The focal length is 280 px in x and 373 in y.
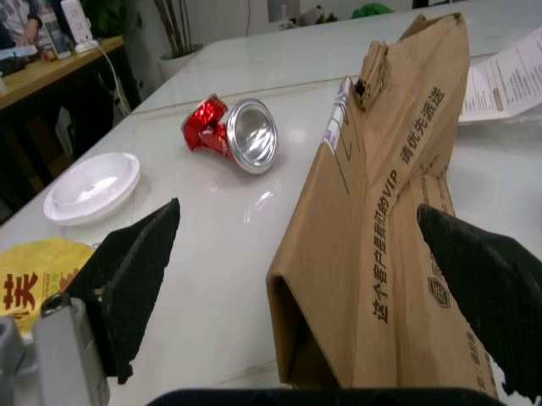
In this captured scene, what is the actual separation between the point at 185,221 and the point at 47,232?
14.4cm

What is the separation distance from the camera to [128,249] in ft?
0.283

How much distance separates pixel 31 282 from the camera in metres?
0.168

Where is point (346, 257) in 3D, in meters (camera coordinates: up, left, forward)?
(-0.017, -0.034, 0.119)

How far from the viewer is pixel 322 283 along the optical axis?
0.094 metres

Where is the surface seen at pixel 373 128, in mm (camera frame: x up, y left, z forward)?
(38, -67, 178)

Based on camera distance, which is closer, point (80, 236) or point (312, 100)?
point (80, 236)

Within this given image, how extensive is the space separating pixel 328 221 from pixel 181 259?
0.137 m

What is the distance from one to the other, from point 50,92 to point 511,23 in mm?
1382

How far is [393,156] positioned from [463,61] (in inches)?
2.74

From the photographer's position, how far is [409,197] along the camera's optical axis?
0.557 ft

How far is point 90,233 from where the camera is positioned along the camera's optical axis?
25.0 cm

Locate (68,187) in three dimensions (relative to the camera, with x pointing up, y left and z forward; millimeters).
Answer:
(14, 217, 293)

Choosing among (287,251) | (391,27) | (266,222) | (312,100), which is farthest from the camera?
(391,27)

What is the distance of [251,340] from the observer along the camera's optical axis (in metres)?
0.156

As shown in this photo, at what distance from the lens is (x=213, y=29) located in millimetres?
2283

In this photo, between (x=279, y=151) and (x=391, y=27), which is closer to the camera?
(x=279, y=151)

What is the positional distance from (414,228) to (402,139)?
0.155 feet

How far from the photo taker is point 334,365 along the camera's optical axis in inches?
3.62

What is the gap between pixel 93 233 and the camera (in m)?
0.249

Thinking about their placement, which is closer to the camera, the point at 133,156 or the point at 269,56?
the point at 133,156

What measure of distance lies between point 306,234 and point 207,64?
0.567 m

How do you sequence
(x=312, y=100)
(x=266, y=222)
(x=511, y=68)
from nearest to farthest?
(x=266, y=222)
(x=511, y=68)
(x=312, y=100)
